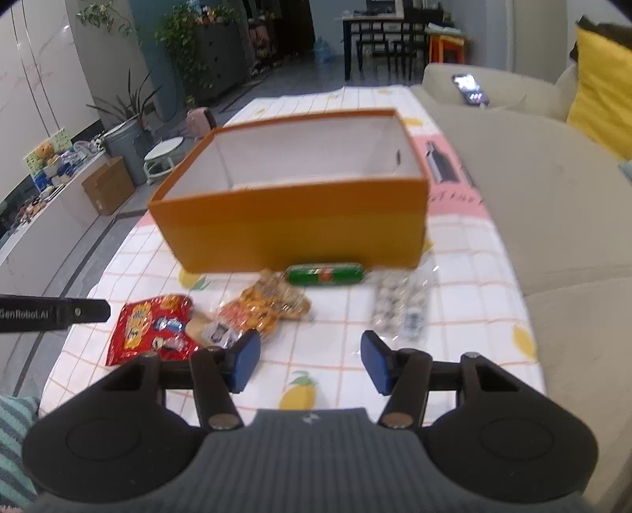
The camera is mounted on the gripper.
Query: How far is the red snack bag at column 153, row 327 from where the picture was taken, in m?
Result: About 0.280 metres
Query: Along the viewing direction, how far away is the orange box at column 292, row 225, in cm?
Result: About 28.8 centimetres
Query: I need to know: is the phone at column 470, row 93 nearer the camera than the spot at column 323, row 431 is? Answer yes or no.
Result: No
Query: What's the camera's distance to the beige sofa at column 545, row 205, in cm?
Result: About 36.7 centimetres
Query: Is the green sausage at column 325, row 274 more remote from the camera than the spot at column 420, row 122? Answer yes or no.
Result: No
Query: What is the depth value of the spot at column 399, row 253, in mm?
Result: About 302 millimetres
